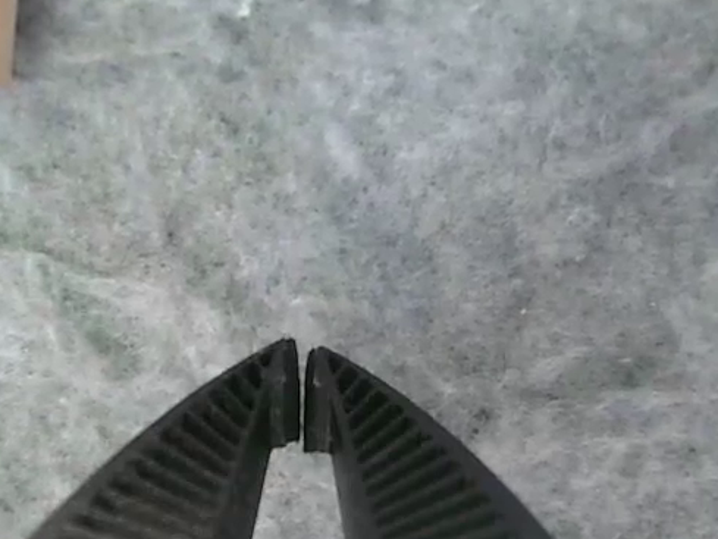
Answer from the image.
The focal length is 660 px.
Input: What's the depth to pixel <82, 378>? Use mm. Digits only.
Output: 138
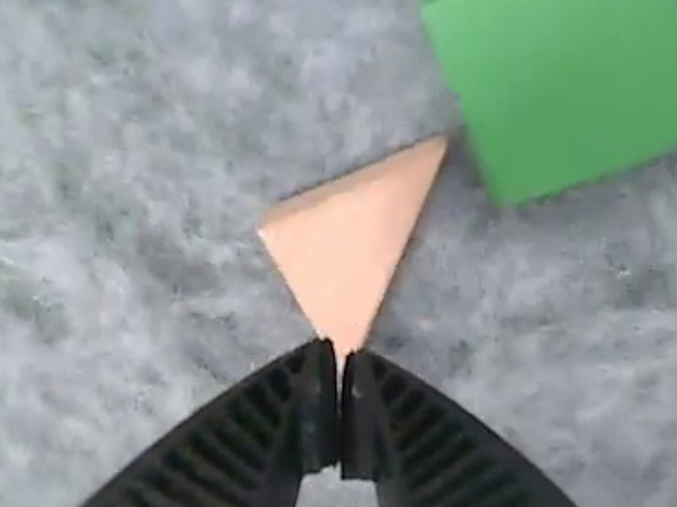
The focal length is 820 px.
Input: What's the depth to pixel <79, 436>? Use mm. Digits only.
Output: 174
